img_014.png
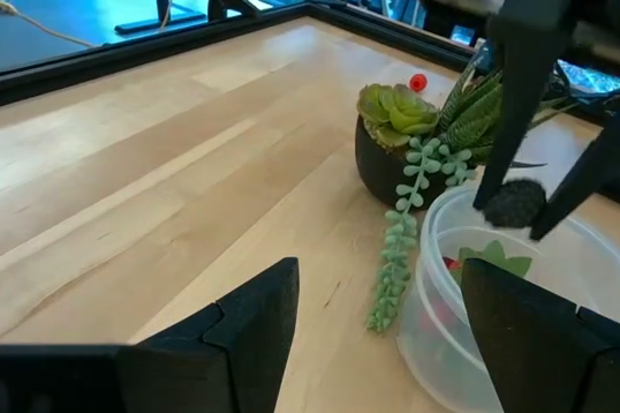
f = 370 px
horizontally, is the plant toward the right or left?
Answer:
right
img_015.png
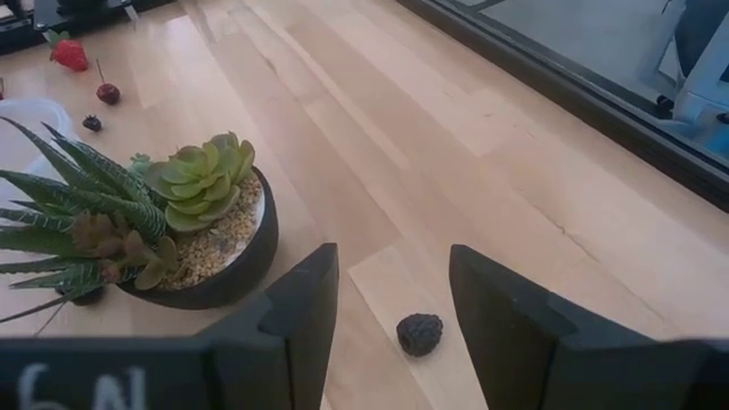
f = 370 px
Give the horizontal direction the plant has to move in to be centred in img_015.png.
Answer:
right
